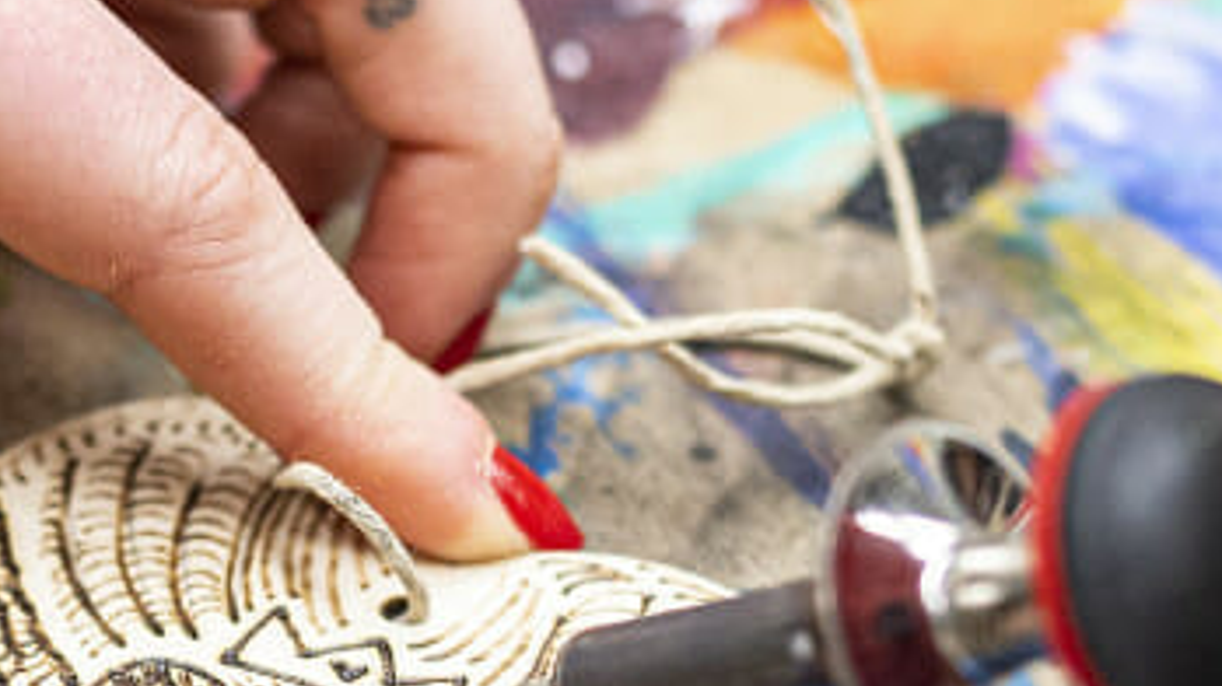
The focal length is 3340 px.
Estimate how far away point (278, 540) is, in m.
0.297
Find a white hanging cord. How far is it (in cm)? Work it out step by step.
Position in the image: (765, 327)
Endpoints: (463, 390), (915, 194)
Size in the image = √((915 - 463)² + (390 - 194)²) = 493 px
Physical size ≈ 4.9 cm
Depth = focal length × physical size / size in the image = 3340 × 4.9 / 493 = 33.2 cm
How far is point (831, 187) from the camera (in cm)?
35.9
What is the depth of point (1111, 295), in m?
0.346
